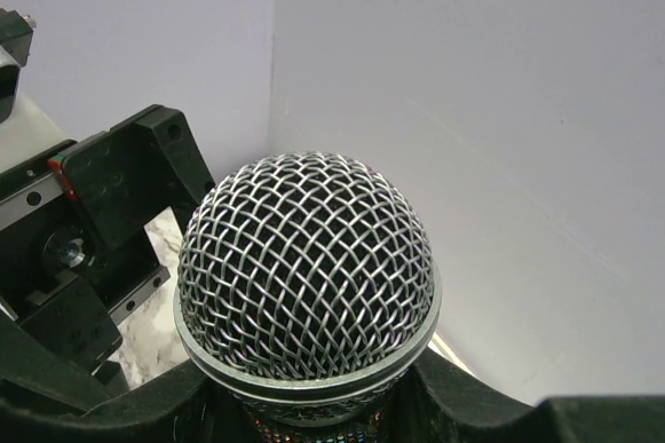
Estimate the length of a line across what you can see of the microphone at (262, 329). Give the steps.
Actual size ≈ 4.8 cm
Endpoints: (173, 306), (408, 368)
Size in the image = √((408 − 173)² + (368 − 306)²) = 243 px
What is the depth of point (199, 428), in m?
0.07
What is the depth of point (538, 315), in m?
0.44
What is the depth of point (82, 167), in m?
0.19
